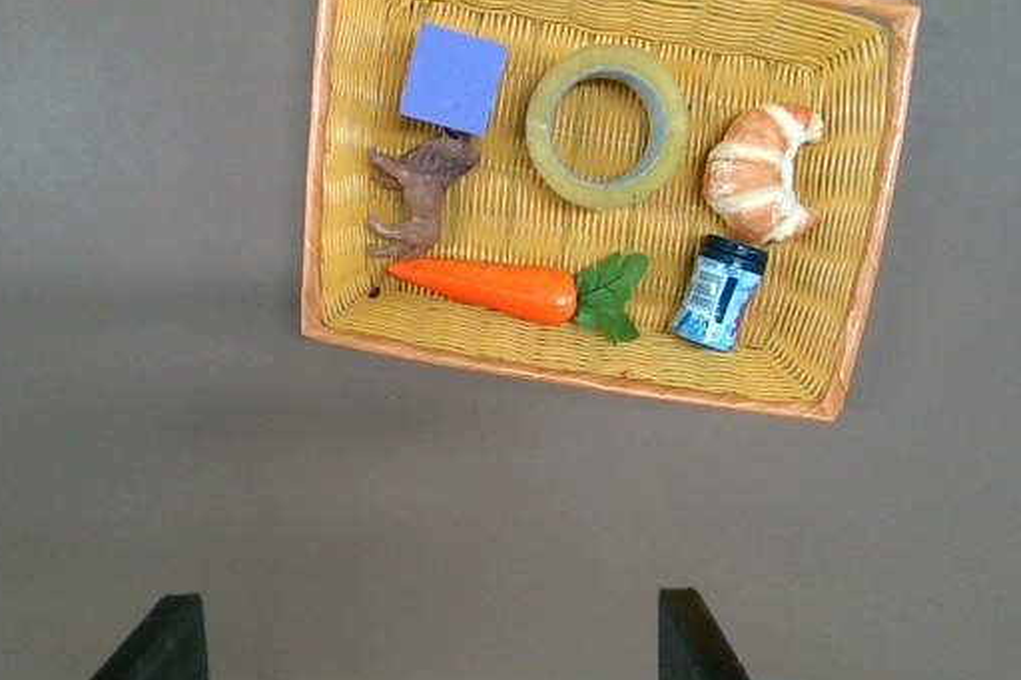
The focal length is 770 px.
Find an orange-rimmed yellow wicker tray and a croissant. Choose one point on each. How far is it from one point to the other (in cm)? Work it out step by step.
Orange-rimmed yellow wicker tray: pixel (744, 40), depth ≈ 54.3 cm
Croissant: pixel (748, 188), depth ≈ 53.5 cm
Difference across the image ≈ 10.6 cm
Depth difference = 54.3 − 53.5 = 0.8 cm
Distance = √(difference across the image² + depth difference²) = √(10.6² + 0.8²) = 10.6 cm
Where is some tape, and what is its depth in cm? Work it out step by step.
Location: (603, 60)
Edges: (549, 184), (666, 67)
Apparent size = √((666 − 549)² + (184 − 67)²) = 165 px
True size ≈ 11.1 cm
Depth = focal length × true size ÷ apparent size = 770 × 11.1 ÷ 165 = 51.8 cm
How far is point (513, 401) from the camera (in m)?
0.617
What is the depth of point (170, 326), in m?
0.616
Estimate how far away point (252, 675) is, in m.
0.667
